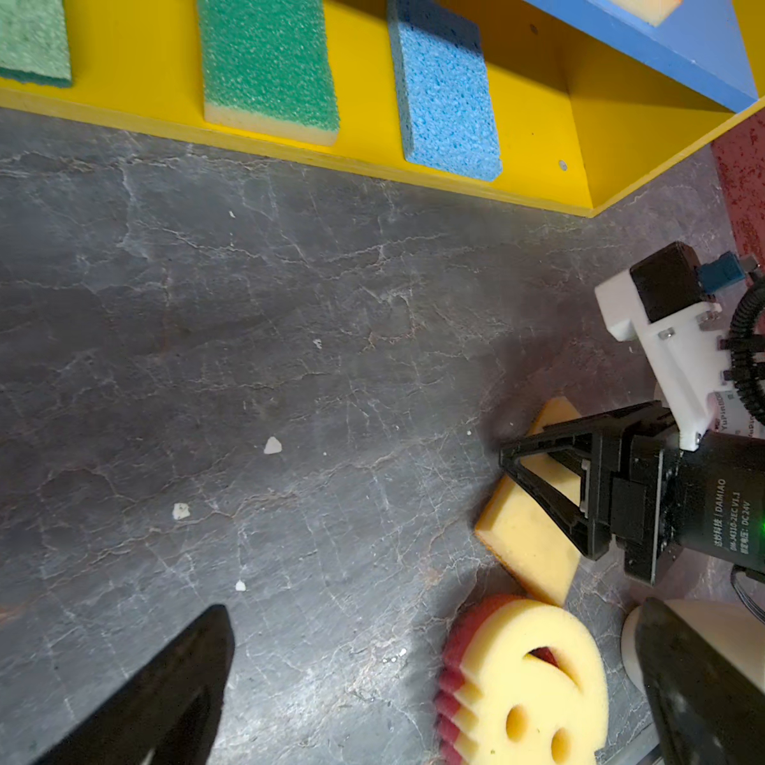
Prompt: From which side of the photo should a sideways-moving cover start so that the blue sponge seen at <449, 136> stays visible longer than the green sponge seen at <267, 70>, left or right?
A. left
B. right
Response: A. left

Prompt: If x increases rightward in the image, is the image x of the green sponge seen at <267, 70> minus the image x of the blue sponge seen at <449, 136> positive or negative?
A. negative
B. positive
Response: A. negative

